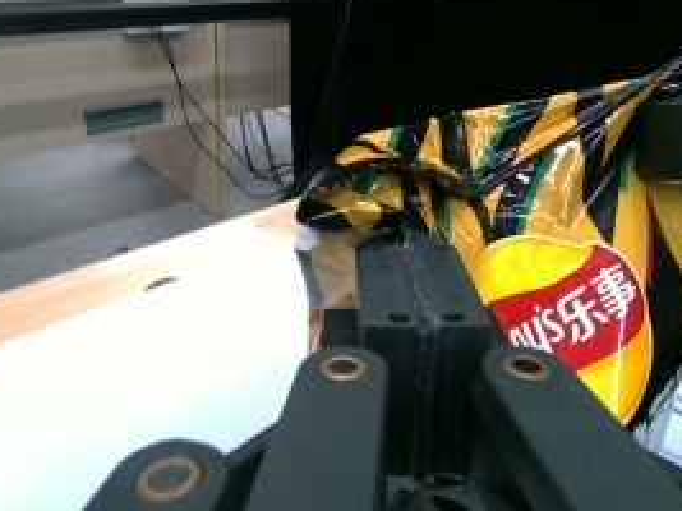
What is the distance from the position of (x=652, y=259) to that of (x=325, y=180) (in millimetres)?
103

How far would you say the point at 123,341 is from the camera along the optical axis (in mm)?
417

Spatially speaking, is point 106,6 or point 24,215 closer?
point 106,6

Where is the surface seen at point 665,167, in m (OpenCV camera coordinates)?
(0.097, -0.026, 0.165)

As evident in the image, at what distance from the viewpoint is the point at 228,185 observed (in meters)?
1.823

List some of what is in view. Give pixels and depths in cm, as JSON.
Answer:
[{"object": "chip bag", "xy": [514, 236], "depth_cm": 16.2}]

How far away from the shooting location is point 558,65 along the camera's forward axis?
116.9 centimetres

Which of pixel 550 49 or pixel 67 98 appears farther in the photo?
pixel 67 98

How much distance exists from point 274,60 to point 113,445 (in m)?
1.503

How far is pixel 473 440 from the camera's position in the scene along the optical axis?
0.080 meters

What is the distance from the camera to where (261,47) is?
1612mm

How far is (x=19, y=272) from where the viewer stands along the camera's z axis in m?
1.449

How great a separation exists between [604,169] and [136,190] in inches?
74.38

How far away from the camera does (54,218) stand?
1.685 m

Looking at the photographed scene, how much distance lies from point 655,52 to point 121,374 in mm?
1078

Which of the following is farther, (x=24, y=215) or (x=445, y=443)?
(x=24, y=215)

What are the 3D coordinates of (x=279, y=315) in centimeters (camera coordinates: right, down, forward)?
(-5.1, 4.9, 45.8)

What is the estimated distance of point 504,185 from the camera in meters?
0.164
